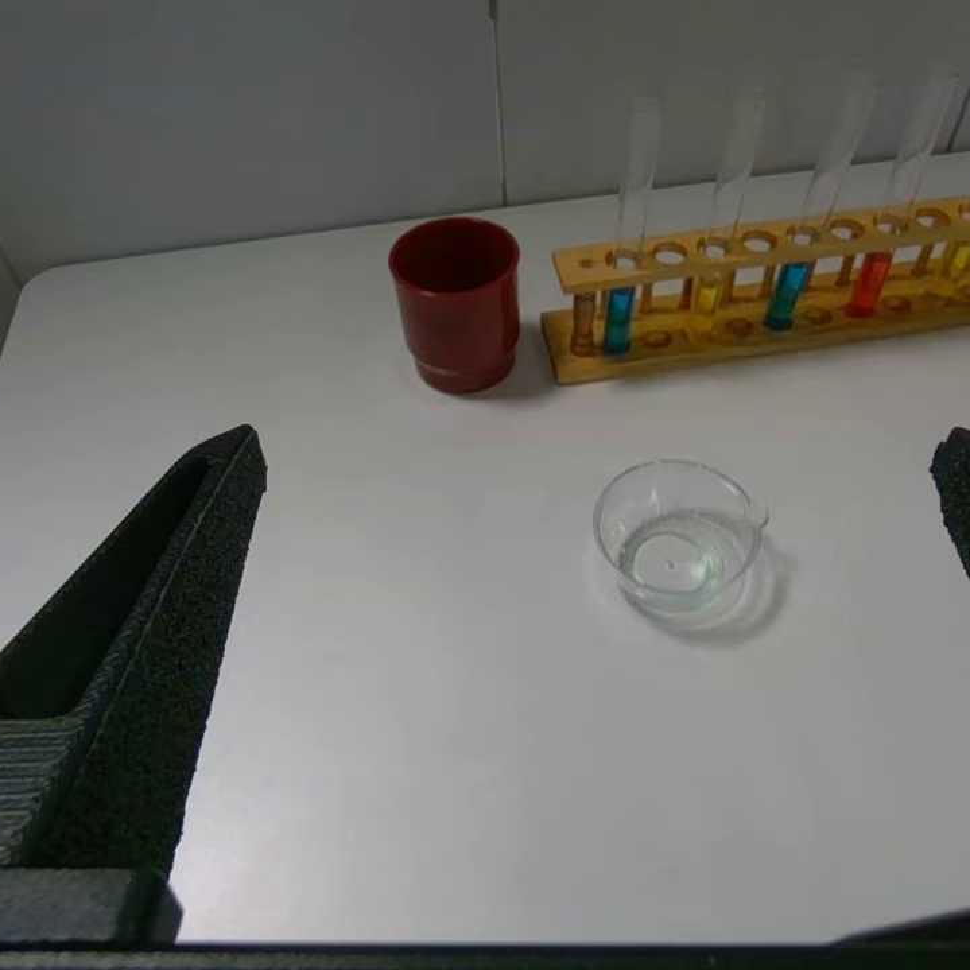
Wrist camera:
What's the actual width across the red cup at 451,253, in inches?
Probably around 2.8in.

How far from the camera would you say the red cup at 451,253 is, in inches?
That's 22.5in.

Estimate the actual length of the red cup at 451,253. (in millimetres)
around 111mm

